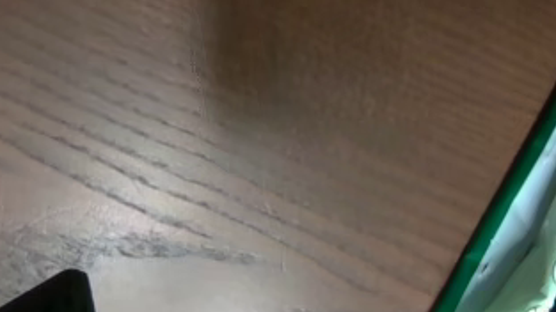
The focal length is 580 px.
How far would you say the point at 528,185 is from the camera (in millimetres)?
199

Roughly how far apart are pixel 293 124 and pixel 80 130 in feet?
0.234

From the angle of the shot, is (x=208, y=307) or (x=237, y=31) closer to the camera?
(x=237, y=31)

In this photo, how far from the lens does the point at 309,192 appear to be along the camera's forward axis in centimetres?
20.5

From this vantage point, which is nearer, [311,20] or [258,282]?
[311,20]

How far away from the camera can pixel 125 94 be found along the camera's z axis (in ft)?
0.642

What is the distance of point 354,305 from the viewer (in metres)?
0.215

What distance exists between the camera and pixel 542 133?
19.7 cm

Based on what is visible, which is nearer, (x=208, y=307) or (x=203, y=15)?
(x=203, y=15)

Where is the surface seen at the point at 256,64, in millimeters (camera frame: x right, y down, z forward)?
(-7, -31, 195)

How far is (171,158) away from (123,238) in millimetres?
33

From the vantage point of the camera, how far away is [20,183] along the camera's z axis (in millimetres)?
201

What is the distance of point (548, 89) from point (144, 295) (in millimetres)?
161

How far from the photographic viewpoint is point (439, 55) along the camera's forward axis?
0.642ft

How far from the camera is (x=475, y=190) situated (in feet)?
0.680

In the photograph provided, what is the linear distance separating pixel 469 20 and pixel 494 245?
0.264ft

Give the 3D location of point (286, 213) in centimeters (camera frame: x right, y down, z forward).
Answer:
(0.4, 2.0, 20.7)

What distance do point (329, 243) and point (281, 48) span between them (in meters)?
0.072

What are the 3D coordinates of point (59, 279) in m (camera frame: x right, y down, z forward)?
(-0.034, 0.019, 0.094)

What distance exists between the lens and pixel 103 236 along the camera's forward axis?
0.206m

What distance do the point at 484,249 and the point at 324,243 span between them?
0.057 metres
